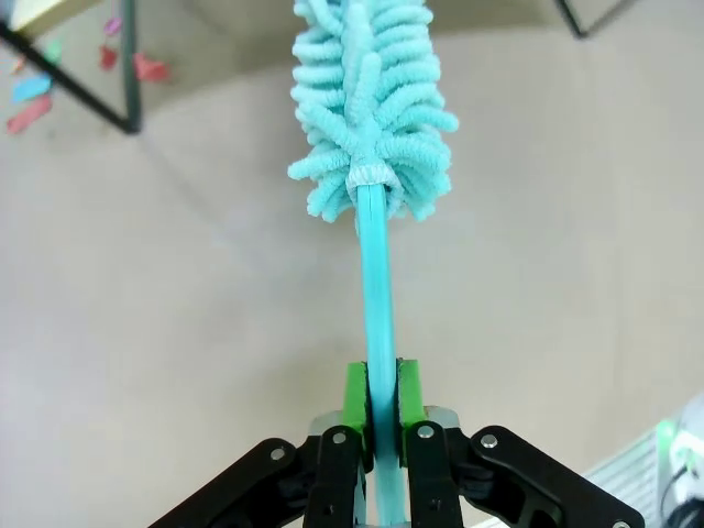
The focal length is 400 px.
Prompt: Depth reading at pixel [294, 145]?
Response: 27.5 centimetres

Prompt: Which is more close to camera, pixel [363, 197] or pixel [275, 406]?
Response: pixel [363, 197]

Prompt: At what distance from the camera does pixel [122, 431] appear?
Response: 26.3 centimetres

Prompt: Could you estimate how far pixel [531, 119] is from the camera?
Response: 29.0 centimetres

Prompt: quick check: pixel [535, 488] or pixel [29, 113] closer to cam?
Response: pixel [535, 488]

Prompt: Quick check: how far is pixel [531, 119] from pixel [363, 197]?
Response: 23.5 centimetres

